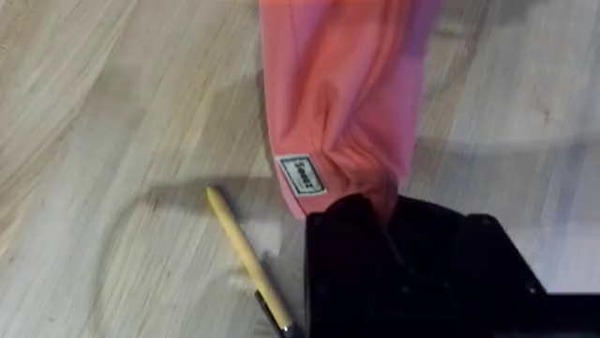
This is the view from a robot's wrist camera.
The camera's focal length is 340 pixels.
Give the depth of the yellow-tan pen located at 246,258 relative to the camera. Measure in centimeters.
24.5 centimeters
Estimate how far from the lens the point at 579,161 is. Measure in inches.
11.2 inches
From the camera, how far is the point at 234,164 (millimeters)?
262 millimeters
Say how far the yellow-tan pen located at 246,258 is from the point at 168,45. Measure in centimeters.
17.8 centimeters
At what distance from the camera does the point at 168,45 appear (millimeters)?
272 millimeters
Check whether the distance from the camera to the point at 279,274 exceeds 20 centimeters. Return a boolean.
true
